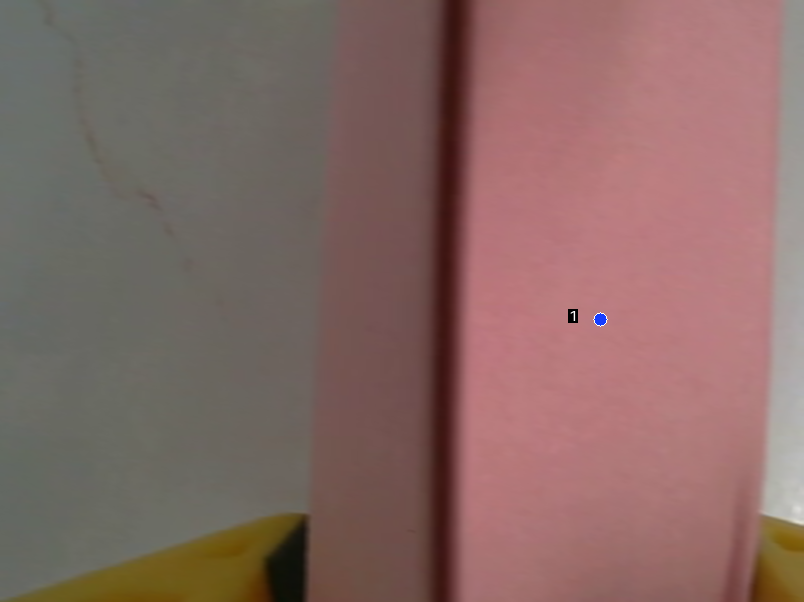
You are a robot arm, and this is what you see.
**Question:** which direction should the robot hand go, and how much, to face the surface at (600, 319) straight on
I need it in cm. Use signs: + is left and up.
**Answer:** (-0.8, 4.2)

